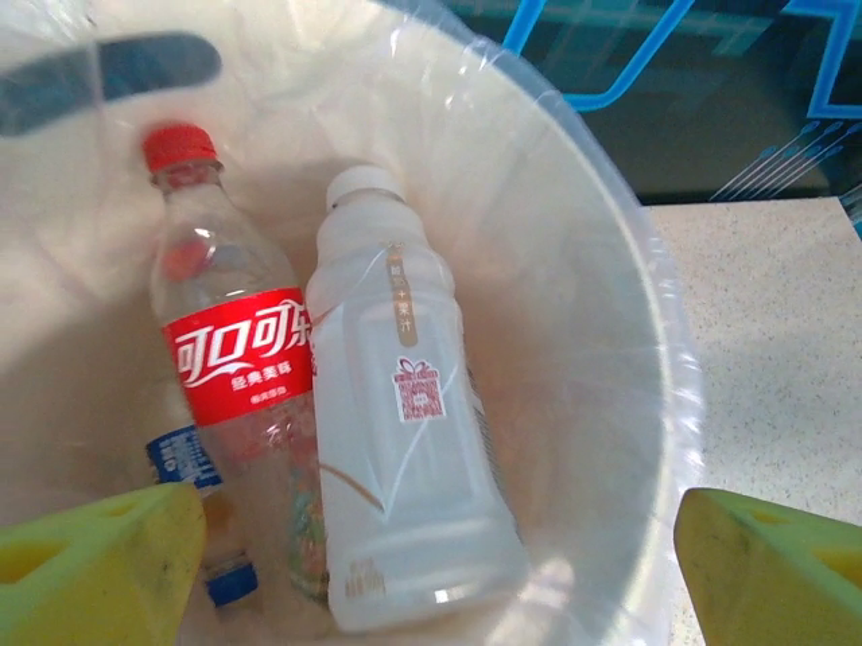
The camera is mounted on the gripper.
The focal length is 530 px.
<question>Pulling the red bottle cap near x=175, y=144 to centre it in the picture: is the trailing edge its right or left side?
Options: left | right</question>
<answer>left</answer>
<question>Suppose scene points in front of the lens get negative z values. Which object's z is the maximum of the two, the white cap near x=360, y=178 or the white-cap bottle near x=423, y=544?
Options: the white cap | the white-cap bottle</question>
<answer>the white-cap bottle</answer>
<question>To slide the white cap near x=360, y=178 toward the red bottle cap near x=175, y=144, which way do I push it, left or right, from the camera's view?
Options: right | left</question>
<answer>left</answer>
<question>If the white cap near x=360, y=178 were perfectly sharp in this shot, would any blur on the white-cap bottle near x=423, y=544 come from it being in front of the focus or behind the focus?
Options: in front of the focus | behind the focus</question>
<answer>in front of the focus</answer>
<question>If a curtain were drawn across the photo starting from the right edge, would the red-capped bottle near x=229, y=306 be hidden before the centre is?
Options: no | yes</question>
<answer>no</answer>
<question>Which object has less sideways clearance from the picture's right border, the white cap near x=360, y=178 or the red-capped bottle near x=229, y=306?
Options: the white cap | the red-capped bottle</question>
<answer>the white cap</answer>
